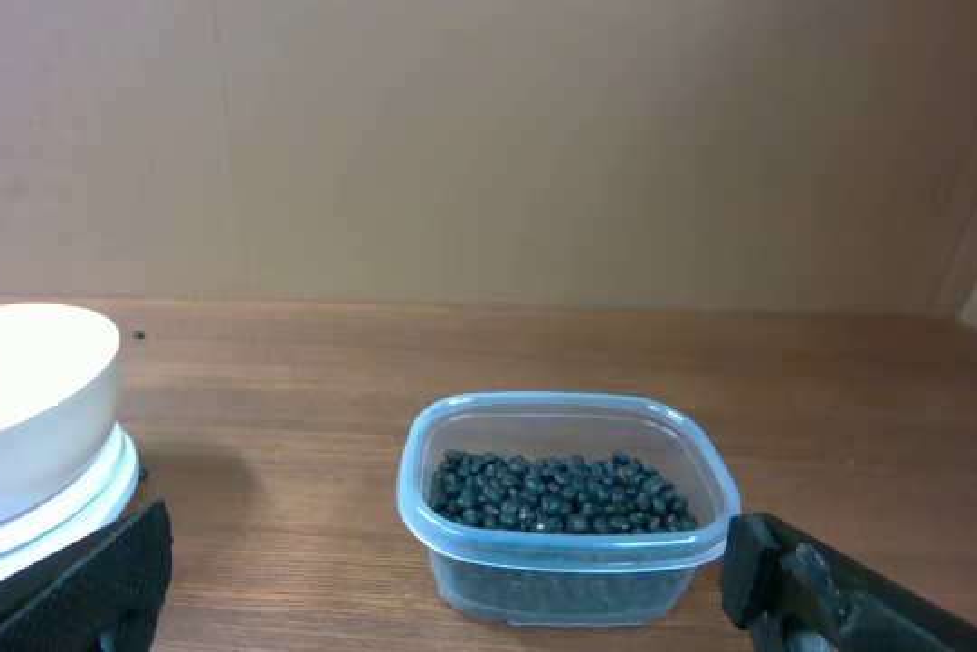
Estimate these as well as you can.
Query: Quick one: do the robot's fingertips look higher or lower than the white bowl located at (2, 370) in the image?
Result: The robot's fingertips are lower in the image.
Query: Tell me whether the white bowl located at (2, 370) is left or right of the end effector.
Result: Hmm, left.
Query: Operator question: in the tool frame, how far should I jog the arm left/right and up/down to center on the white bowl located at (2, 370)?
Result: Go 30.0 centimeters to the left and 11.4 centimeters down.
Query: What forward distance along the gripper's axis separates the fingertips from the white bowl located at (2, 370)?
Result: Roughly 26.0 centimeters ahead of the tips.
